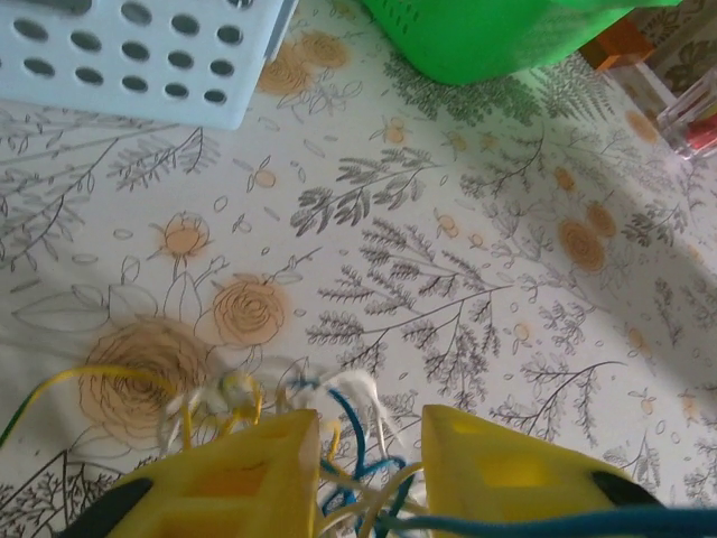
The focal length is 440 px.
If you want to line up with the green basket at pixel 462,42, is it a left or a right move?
Right, as far as I can tell.

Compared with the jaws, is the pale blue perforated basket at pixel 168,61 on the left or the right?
I'd say left.

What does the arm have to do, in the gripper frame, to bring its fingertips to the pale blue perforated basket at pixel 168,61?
It's 7.3 centimeters left, 7.1 centimeters up and 10.5 centimeters forward in the gripper's frame.

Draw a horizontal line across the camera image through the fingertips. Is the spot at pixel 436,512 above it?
No.

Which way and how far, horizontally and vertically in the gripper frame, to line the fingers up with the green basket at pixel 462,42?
To center the green basket at pixel 462,42 on the tool axis, the gripper moves 5.5 centimeters right and 8.1 centimeters up.

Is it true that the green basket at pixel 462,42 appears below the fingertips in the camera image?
No.

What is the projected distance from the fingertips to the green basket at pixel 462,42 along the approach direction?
About 21.5 centimeters along the axis.

